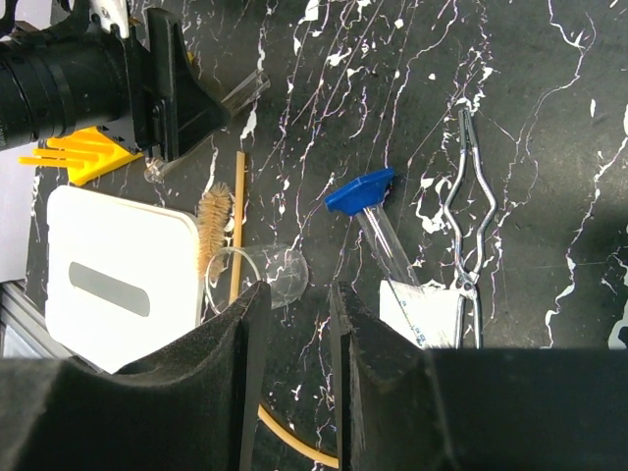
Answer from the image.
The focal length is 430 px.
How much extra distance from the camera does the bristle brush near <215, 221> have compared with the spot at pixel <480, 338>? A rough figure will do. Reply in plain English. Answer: Just about 112 mm.
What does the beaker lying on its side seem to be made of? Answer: It seems to be made of clear glass.
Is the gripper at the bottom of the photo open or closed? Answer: Open, with a gap between the fingers
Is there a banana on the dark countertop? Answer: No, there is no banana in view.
